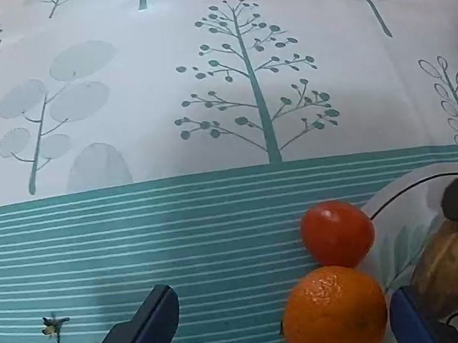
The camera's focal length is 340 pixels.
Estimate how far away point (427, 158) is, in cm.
17.1
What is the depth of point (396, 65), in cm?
19.3
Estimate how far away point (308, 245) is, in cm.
13.2
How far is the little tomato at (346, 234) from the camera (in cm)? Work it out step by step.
Actual size ≈ 3.0 cm
Opposite edges: (300, 231), (374, 236)
Size in pixels = √((374 − 300)² + (236 − 231)²) = 74 px
Depth = focal length × actual size / size in pixels = 340 × 3.0 / 74 = 13.8 cm
